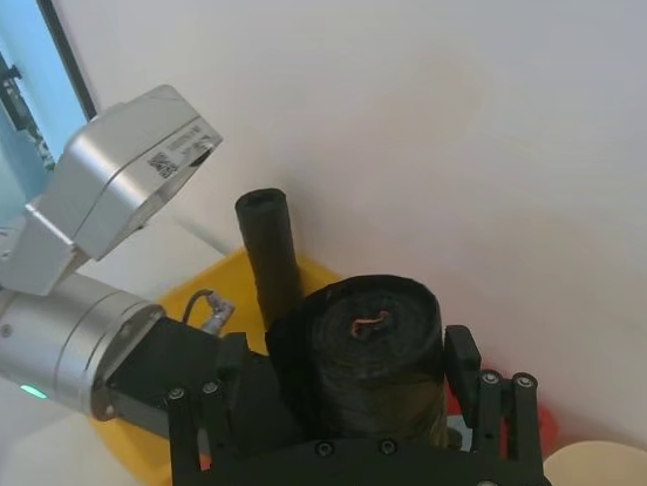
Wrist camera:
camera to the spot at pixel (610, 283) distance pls about 0.259m
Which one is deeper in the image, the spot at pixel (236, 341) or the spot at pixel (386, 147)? the spot at pixel (386, 147)
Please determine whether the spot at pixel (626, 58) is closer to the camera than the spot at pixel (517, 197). yes
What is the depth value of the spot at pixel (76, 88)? about 0.749m
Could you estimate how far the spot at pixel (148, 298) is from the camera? about 0.572m
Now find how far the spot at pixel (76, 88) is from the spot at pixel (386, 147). about 0.630m
